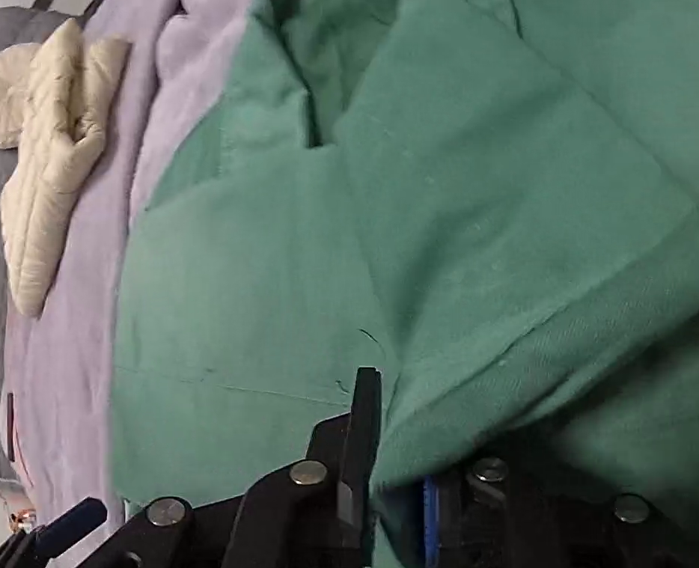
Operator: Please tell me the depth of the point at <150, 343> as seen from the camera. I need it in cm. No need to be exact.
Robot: 28 centimeters
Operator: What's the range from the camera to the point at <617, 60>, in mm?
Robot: 98 millimeters
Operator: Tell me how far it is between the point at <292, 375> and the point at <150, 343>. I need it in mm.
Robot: 145 millimeters
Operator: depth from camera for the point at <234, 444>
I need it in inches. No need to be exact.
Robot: 8 inches
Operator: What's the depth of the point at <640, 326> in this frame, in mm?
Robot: 86 millimeters
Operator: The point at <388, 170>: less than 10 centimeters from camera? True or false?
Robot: false
